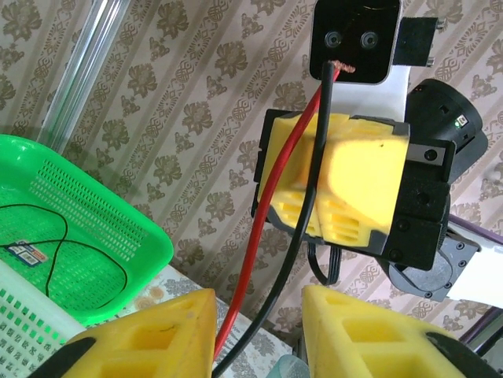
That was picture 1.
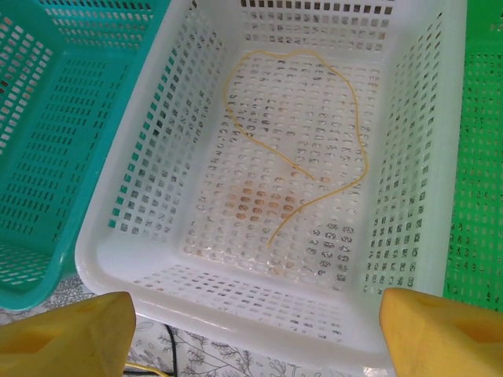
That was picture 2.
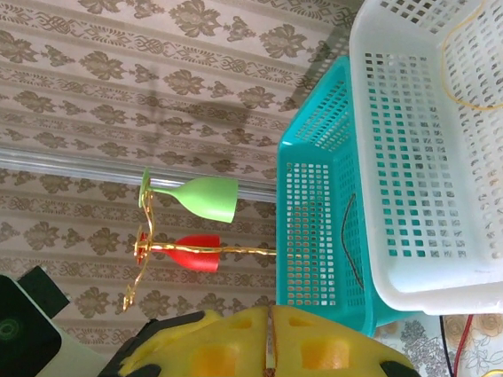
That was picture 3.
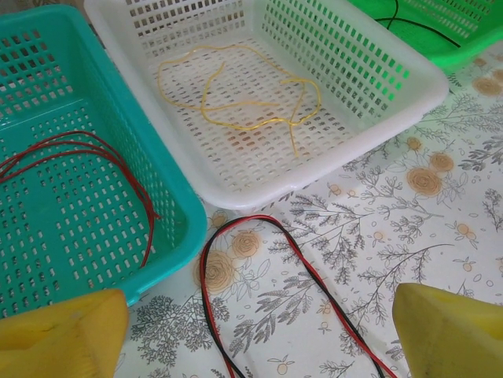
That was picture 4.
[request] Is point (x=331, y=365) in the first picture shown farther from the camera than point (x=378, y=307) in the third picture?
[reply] no
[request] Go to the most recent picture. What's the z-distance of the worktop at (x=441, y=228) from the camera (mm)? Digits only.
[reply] 324
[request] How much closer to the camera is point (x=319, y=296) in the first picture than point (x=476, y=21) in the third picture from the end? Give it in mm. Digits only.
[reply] 235
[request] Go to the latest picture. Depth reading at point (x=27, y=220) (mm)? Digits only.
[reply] 316
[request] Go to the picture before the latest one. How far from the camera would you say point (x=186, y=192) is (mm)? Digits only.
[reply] 625
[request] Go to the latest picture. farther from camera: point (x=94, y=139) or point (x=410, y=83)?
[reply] point (x=94, y=139)
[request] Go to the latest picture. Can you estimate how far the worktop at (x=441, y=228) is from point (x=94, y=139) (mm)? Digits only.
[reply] 411
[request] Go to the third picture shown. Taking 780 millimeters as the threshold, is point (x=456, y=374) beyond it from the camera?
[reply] no
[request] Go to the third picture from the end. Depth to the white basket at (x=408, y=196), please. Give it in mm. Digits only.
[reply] 240
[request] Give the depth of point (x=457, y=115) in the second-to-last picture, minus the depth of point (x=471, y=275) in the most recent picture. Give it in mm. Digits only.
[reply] 72
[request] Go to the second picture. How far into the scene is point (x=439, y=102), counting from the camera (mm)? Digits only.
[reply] 232
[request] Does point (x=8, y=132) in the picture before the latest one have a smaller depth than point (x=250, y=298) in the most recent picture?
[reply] no
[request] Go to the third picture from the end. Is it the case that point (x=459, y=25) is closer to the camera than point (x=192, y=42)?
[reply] yes
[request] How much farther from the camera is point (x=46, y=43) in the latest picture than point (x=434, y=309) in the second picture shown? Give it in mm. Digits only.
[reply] 279
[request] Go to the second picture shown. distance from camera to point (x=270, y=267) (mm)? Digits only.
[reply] 309
